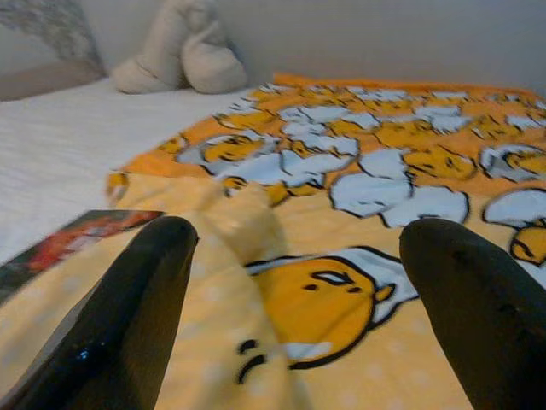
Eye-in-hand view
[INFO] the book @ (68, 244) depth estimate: 37.6 cm
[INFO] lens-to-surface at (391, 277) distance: 31.9 cm
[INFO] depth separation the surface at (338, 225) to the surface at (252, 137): 29.8 cm
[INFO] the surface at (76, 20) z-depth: 135.2 cm
